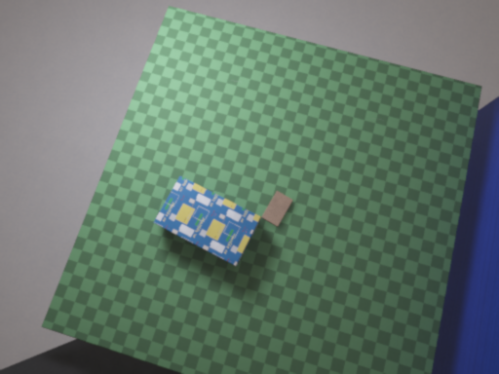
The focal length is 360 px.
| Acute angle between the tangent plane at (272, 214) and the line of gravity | 89 degrees |
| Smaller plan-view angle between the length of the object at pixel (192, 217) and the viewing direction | 60 degrees |
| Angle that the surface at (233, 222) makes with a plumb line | 90 degrees |
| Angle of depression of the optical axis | 78 degrees |
